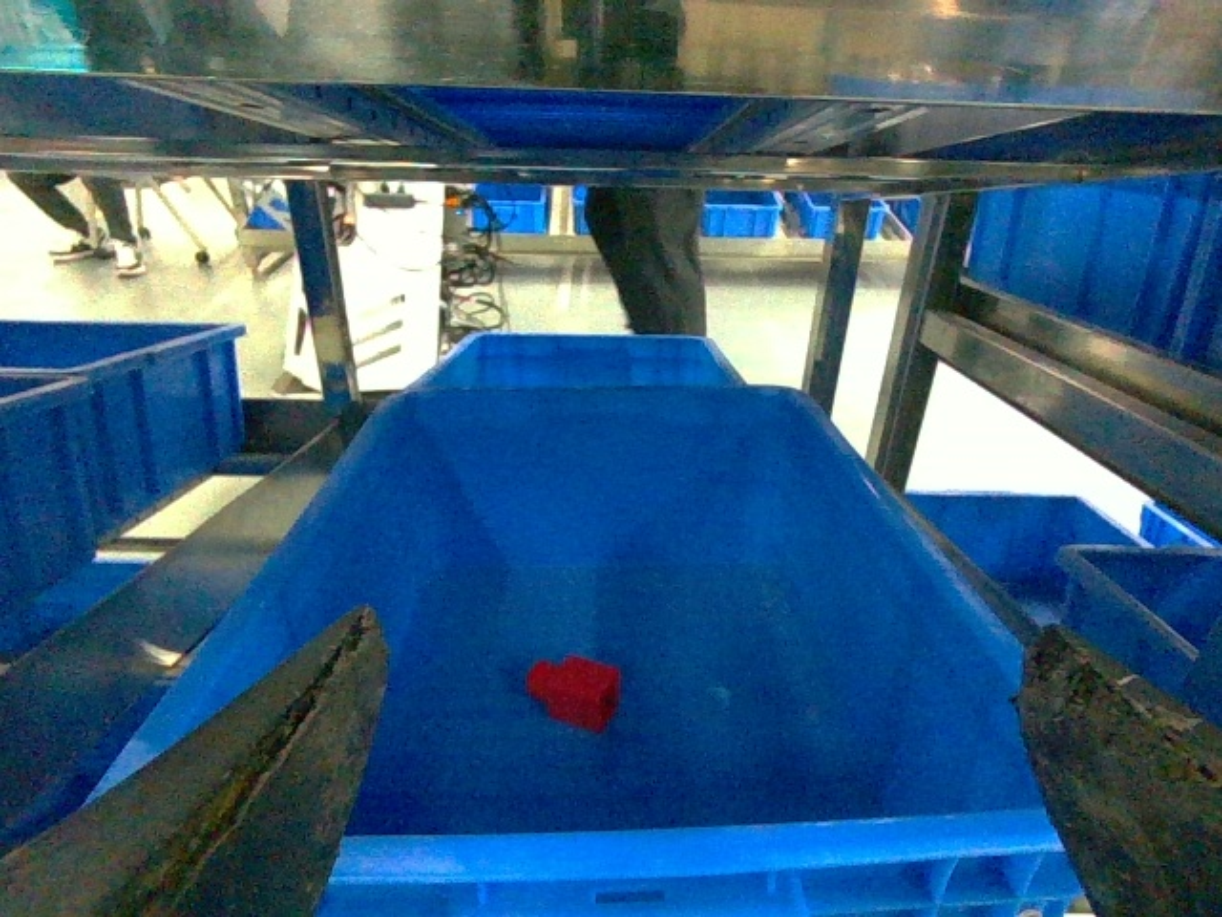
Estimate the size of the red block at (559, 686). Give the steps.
Real size ~ 6.2 cm
Opposite edges: (527, 677), (617, 702)
Size in pixels = sqrt((617 - 527)**2 + (702 - 677)**2) = 93 px
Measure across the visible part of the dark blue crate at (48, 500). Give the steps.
Real size ~ 17.9 cm
Opposite edges: (48, 377), (48, 585)
Size in pixels = 585 - 377 = 208 px
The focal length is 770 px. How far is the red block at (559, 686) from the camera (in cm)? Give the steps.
Depth = focal length * real size / size in pixels = 770 * 6.2 / 93 = 51.3 cm
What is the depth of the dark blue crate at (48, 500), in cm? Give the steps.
Depth = focal length * real size / size in pixels = 770 * 17.9 / 208 = 66.3 cm
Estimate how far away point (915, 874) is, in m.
0.237
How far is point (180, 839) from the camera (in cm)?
6.4
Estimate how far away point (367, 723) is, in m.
0.094
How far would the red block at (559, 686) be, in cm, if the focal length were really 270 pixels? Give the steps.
Depth = focal length * real size / size in pixels = 270 * 6.2 / 93 = 18.0 cm
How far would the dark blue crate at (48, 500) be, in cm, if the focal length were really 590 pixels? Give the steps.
Depth = focal length * real size / size in pixels = 590 * 17.9 / 208 = 50.8 cm
